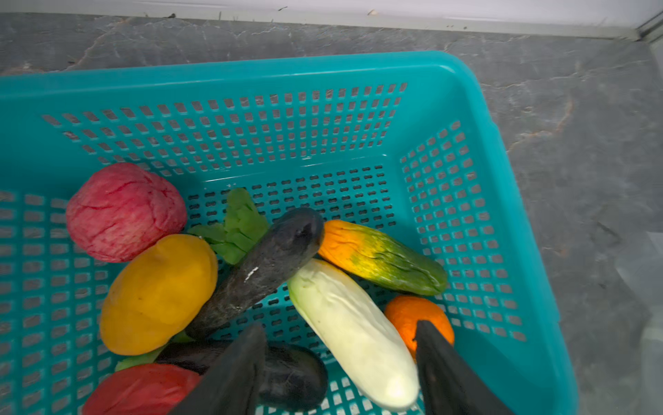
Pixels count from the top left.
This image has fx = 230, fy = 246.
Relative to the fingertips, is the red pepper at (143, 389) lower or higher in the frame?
Lower.

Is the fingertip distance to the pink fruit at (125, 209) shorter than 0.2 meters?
Yes.

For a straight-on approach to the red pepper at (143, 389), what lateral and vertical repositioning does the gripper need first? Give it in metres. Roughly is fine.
0.12 meters left; 0.08 meters down.

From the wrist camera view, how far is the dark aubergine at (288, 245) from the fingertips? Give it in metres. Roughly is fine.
0.09 meters.

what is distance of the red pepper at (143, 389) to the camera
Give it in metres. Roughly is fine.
0.15 meters.

